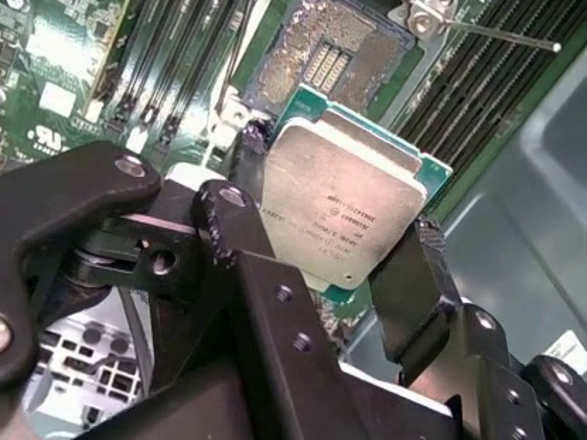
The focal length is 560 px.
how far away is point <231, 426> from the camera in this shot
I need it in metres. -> about 0.069 m
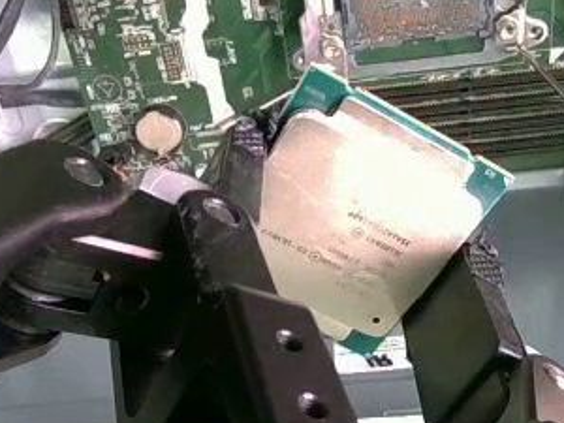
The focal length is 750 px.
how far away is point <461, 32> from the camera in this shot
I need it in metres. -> about 0.300 m
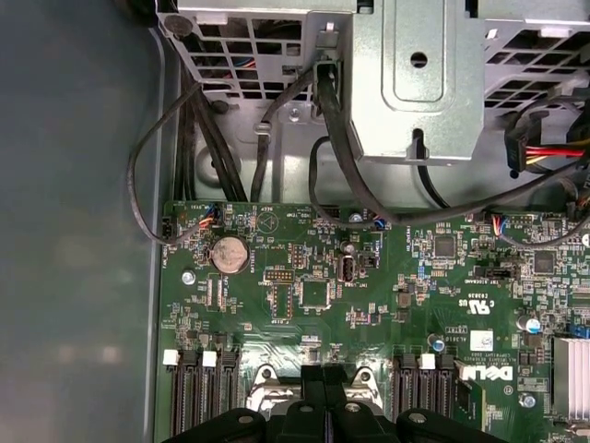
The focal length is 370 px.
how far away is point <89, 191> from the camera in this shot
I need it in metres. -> about 0.139 m
